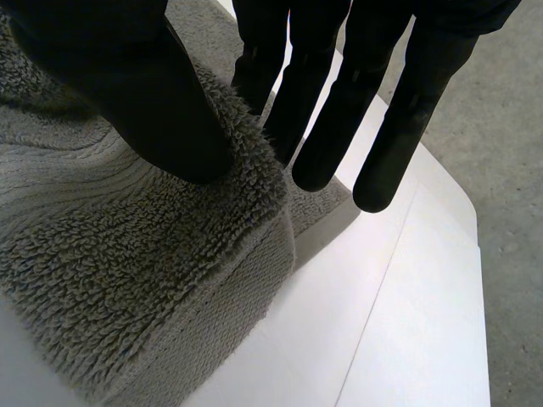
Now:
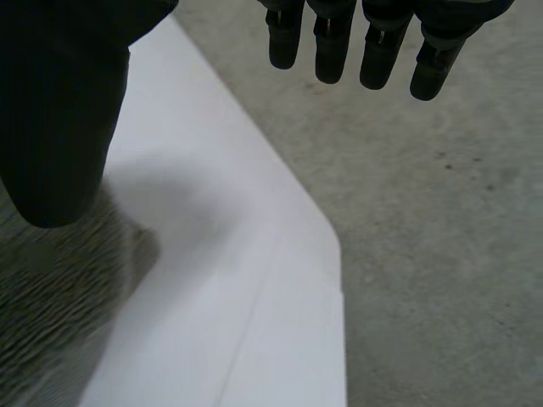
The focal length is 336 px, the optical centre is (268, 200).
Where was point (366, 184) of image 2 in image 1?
[504, 149]
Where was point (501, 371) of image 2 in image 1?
out of view
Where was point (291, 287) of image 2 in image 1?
[430, 231]
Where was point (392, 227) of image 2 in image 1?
[538, 192]
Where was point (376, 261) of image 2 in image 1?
[519, 229]
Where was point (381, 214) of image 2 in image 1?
[523, 179]
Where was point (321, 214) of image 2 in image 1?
[454, 182]
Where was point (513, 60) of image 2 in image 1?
out of view
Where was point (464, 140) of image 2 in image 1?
out of view
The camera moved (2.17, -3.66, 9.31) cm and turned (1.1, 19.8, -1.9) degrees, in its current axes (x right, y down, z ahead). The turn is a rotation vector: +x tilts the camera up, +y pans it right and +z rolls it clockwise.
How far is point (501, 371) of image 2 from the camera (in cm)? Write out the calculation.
In image 1: out of view, so can't triangulate
Estimated depth ≈ 63.9 cm
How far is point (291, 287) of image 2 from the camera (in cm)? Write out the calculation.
In image 1: (430, 231)
Lens distortion: small
Corrected for the turn = (430, 231) rotated by (-1.1, -19.8, 1.9) degrees = (302, 237)
Parallax in y = 237 - 287 = -50 px
Pixels from centre = 237 - 200 = 37 px
Depth = (focal length * move down - pixels from centre * move ahead) / parallax = (336 * (-3.66) - 37 * 9.31) / (-50) = (-1229.76 - 344.47) / (-50) = -1574.23 / (-50) = 31.5 cm
